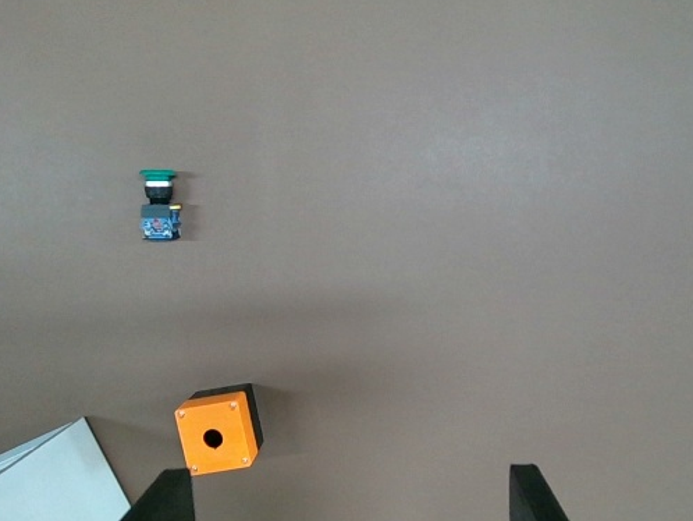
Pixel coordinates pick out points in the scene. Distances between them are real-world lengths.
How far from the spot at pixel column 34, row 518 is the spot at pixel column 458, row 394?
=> It comes to 0.45 m.
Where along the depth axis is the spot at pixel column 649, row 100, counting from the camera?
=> Close to 0.58 m.
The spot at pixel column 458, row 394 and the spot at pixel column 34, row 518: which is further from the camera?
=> Probably the spot at pixel column 458, row 394.
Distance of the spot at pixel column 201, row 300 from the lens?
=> Estimated at 0.65 m.
